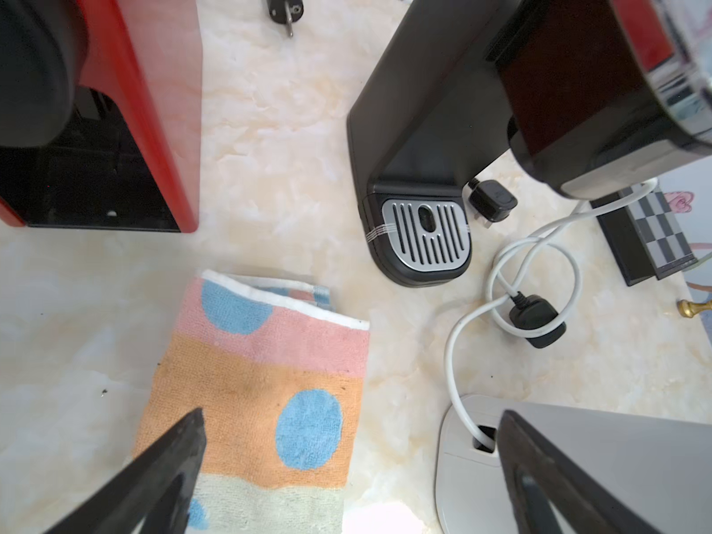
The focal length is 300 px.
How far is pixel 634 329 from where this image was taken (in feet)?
1.435

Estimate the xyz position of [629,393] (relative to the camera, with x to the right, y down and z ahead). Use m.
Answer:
(0.351, 0.152, 0.391)

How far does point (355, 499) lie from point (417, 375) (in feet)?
0.329

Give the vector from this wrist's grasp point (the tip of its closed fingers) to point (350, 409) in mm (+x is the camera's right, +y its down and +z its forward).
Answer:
(-3, 41, 106)

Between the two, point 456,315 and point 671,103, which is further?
point 456,315

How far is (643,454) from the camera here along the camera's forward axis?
14.9cm

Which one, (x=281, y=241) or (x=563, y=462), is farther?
(x=281, y=241)

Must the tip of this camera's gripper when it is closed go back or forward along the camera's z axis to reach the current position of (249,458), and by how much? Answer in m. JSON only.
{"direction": "forward", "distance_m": 0.076}

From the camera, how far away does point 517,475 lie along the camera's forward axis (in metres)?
0.089

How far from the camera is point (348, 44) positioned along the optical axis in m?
0.356

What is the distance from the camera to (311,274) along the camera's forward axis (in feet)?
0.841

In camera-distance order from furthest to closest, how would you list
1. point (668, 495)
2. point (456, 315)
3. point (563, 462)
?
point (456, 315)
point (668, 495)
point (563, 462)

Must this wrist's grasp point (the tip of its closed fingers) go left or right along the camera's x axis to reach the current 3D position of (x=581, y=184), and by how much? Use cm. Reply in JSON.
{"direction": "right", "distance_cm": 11.8}

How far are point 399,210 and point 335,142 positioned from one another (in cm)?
9.6

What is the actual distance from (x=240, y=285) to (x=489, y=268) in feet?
0.911

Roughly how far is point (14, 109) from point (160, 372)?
0.124 m

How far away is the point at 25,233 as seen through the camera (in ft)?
0.609

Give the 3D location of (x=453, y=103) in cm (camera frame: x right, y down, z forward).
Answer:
(6.7, -10.5, 20.3)

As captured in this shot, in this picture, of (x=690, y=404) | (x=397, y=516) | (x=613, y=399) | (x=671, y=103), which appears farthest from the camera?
(x=690, y=404)

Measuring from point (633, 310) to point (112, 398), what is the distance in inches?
24.49

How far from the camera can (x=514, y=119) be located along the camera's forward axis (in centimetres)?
18.3

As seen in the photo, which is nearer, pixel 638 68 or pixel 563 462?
pixel 563 462

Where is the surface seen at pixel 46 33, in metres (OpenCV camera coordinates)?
(-0.076, -0.054, 0.071)

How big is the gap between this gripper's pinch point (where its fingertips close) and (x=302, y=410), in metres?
0.106

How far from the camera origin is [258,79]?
0.946ft

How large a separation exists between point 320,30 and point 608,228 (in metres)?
0.498

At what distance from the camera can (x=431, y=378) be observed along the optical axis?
0.277m
